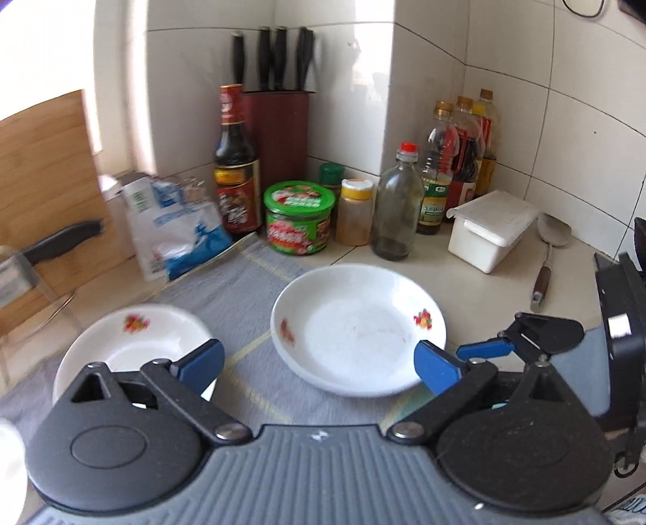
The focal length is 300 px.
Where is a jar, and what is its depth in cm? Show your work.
Position in the image: (353, 219)
Opposite edges: (352, 246), (357, 178)
Apparent span = √((357 - 352)² + (246 - 178)²) = 68 px
Actual span ≈ 10.5 cm
Distance = focal length × actual span / apparent span = 300 × 10.5 / 68 = 46.3 cm
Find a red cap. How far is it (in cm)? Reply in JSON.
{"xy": [407, 146], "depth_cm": 37.0}
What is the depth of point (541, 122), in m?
0.516
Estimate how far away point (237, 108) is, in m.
0.357
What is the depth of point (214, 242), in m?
0.410
